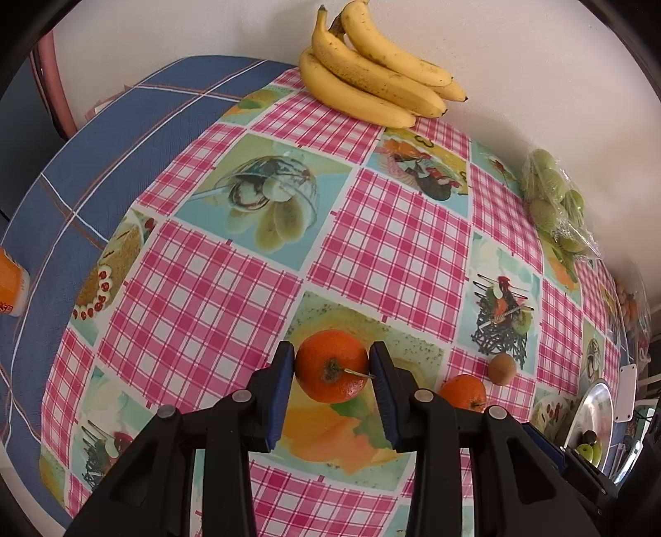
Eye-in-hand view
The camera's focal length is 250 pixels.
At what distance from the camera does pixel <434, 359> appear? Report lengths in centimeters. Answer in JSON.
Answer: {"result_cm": 17.2}
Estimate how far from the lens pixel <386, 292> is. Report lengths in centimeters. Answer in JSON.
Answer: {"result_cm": 18.3}
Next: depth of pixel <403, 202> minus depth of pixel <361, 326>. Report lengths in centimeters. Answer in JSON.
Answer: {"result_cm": 4.5}
